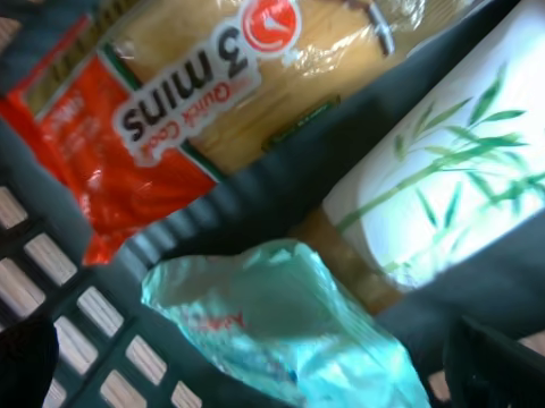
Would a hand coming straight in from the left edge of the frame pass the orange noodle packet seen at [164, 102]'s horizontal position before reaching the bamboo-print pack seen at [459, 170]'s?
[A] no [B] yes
[B]

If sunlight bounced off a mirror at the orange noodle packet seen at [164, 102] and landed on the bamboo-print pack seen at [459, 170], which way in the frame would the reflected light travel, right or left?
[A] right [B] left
[A]

